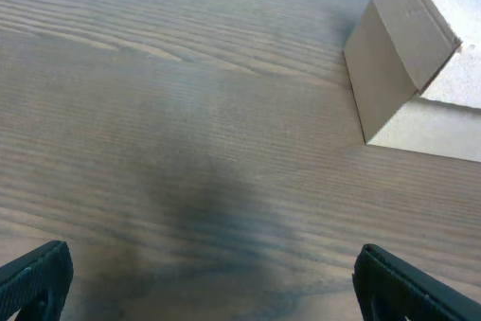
does the tool need to go right to center on the box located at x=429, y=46 yes
How far must the jaws travel forward to reach the level of the box? ~5 inches
Looking through the wrist camera, do I go up or down to face the box head-on? up
